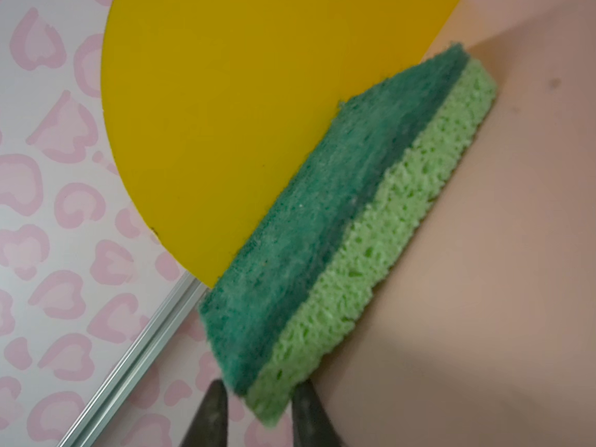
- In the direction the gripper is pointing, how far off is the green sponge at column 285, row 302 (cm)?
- I'd say 1.3 cm.
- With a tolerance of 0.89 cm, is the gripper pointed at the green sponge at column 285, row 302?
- No
